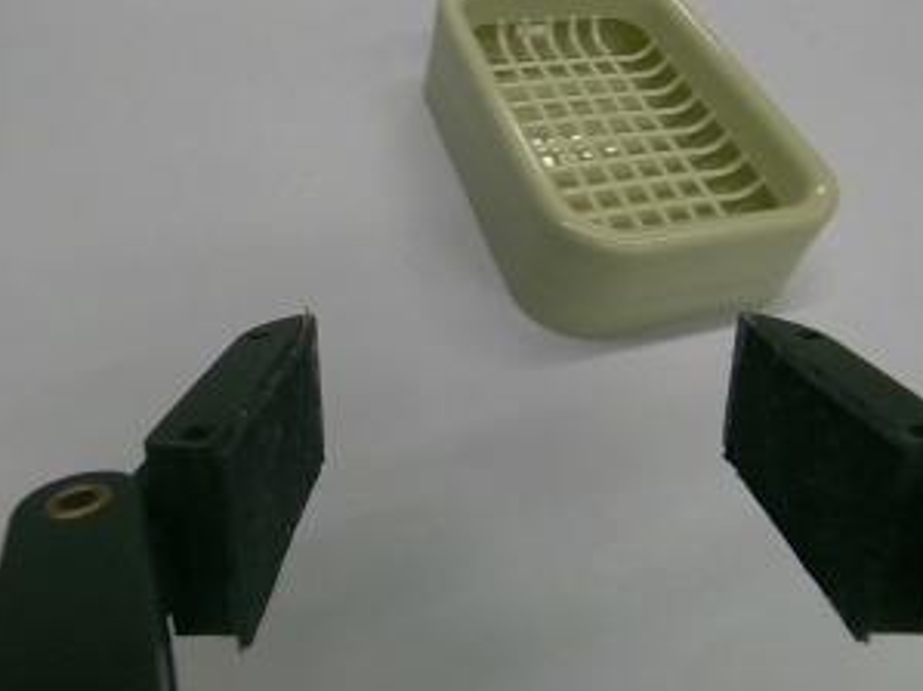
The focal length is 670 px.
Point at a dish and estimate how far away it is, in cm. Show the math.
Position in the image: (631, 149)
Edge pixels: (472, 202), (755, 81)
Span in the image = sqrt((755 - 472)**2 + (202 - 81)**2) = 308 px
Physical span ~ 9.3 cm
Distance from the camera = focal length * physical span / span in the image = 670 * 9.3 / 308 = 20.2 cm
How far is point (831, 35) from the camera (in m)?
0.283
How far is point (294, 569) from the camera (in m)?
0.133
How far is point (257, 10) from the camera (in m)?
0.246
